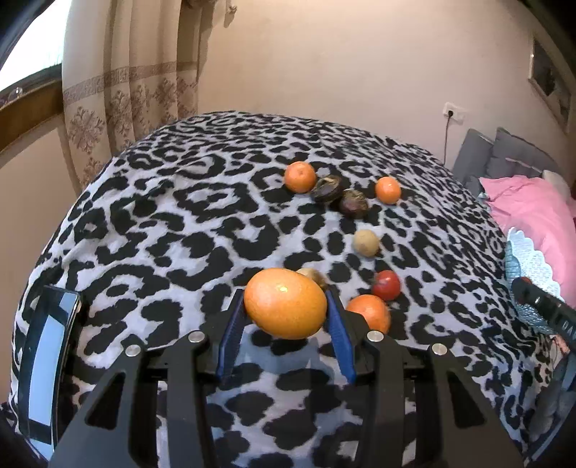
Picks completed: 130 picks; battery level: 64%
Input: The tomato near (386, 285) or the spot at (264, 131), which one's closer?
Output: The tomato near (386, 285)
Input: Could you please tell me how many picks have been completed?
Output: 130 picks have been completed.
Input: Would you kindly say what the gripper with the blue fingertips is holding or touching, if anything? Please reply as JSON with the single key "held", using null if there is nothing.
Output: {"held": "orange tomato"}
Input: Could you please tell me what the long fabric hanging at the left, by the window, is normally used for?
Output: Blocking light and giving privacy
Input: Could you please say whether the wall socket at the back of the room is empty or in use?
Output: It is in use, with a cable plugged into it.
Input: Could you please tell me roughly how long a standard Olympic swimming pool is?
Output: 50 metres
